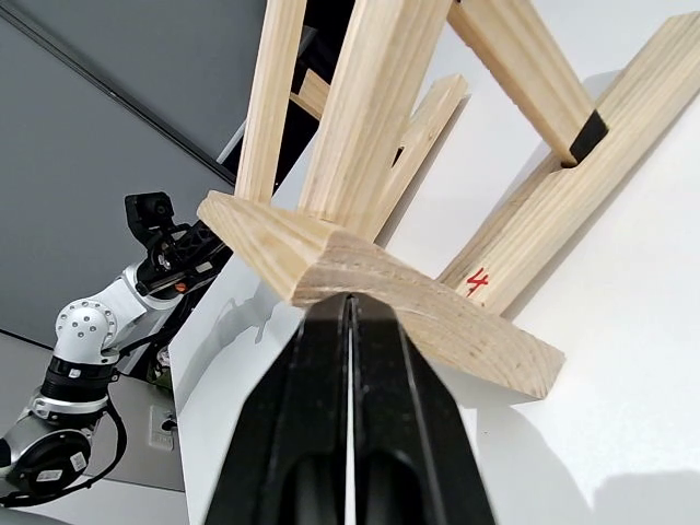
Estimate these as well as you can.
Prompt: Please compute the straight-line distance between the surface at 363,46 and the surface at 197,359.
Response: Straight line: 19.5 inches.

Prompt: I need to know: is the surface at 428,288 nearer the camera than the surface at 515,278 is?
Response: yep

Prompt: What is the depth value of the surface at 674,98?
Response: 6.4 inches.

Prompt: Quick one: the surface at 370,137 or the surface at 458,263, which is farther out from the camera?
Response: the surface at 458,263

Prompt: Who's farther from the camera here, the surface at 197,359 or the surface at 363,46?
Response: The surface at 197,359.

